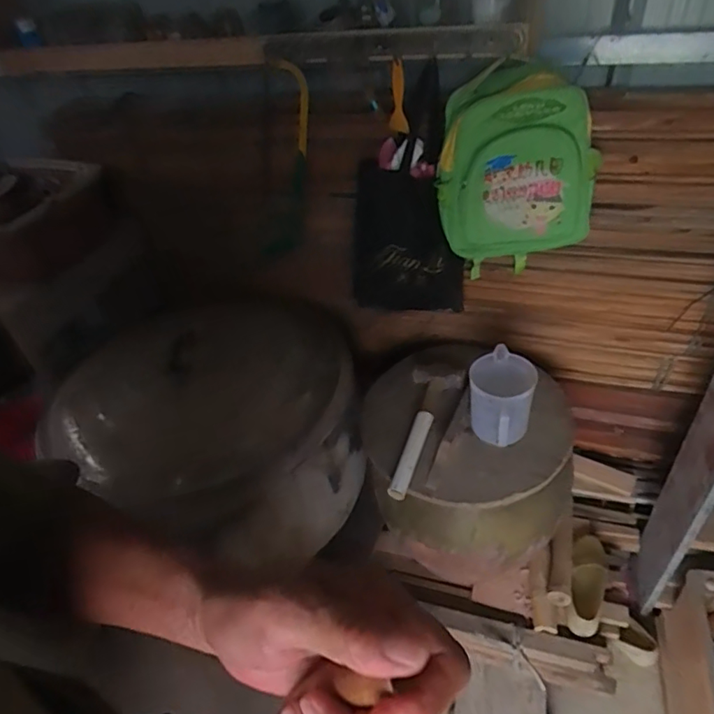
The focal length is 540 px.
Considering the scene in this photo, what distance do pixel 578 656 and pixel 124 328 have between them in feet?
3.90

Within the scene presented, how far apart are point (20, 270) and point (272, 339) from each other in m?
0.49

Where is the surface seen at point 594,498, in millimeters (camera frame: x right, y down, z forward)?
(614, 365, 1392)

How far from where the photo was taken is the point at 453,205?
98.0 centimetres

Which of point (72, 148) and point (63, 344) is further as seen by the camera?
point (63, 344)

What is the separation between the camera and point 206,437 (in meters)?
1.03

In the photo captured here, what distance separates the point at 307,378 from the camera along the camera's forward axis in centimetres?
107.5

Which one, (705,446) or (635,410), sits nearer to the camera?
(705,446)

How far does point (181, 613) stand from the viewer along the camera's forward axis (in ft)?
0.97

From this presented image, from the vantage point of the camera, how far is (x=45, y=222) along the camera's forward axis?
3.106 ft

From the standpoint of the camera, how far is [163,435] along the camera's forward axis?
1.02 metres

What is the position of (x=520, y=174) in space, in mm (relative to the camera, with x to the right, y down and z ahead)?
(282, -314, 927)

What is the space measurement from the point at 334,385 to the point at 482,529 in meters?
0.40

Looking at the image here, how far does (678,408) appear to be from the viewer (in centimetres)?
123.0

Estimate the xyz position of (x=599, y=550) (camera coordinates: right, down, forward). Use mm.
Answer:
(580, 465, 1292)

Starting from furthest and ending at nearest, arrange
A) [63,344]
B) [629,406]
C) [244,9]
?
[629,406], [63,344], [244,9]

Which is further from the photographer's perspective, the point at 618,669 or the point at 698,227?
the point at 618,669

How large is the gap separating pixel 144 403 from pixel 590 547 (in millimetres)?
1071

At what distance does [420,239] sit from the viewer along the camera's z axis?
3.401 feet

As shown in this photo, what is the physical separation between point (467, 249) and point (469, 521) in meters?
0.52

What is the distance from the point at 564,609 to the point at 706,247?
0.80m

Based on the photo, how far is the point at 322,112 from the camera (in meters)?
0.97

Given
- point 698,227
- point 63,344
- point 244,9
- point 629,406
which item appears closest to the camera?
point 244,9
